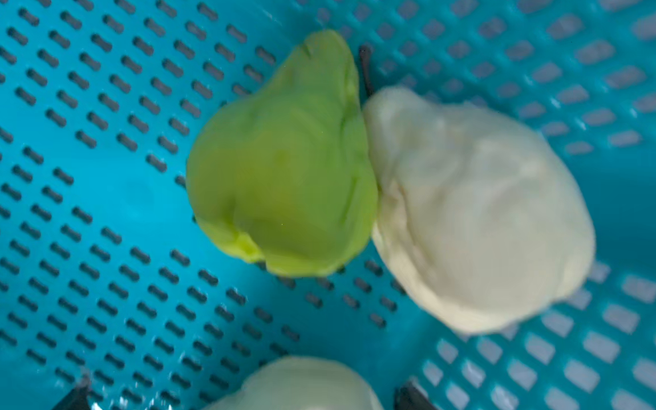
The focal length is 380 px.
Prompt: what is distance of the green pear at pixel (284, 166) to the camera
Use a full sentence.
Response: Relative to the camera, the green pear at pixel (284, 166) sits at a depth of 10.7 centimetres.

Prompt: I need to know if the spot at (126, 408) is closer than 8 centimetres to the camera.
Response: no

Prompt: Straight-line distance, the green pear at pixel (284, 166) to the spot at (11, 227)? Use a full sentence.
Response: The vector from the green pear at pixel (284, 166) to the spot at (11, 227) has a length of 13.5 centimetres.

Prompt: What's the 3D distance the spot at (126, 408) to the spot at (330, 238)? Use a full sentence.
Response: From the spot at (126, 408) to the spot at (330, 238) it is 13.2 centimetres.

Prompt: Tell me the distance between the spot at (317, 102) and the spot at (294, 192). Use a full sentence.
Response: The Euclidean distance from the spot at (317, 102) to the spot at (294, 192) measures 2.8 centimetres.

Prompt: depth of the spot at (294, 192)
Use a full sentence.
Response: The photo places the spot at (294, 192) at a depth of 10.8 centimetres.

